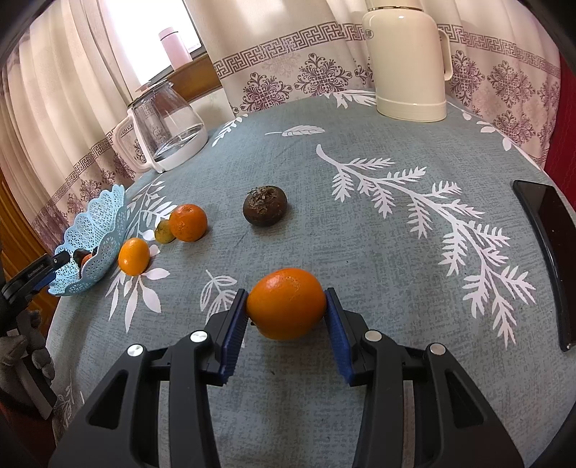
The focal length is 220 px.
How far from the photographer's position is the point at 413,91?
227 mm

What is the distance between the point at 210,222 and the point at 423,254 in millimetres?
202

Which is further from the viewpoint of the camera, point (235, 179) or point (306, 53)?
point (306, 53)

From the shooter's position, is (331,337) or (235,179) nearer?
(331,337)

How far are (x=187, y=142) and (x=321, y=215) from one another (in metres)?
0.380

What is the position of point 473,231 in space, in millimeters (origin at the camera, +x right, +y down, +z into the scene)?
(139, -5, 121)

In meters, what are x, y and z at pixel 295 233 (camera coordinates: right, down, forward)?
(0.007, -0.003, 0.177)

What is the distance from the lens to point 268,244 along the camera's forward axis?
179 millimetres

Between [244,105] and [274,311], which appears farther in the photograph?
[244,105]

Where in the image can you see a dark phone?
[547,252]

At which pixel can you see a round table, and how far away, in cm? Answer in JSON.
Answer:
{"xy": [360, 230], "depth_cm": 15.8}

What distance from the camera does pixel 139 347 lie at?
63 millimetres

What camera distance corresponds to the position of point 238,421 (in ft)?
0.304

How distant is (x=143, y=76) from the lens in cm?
55.4

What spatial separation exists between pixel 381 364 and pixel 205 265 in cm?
16.4

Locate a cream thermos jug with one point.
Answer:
(409,61)

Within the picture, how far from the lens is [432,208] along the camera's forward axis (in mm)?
149

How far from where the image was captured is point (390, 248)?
13.9 cm

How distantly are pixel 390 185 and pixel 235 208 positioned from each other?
15.6 cm

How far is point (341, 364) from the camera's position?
0.073 m
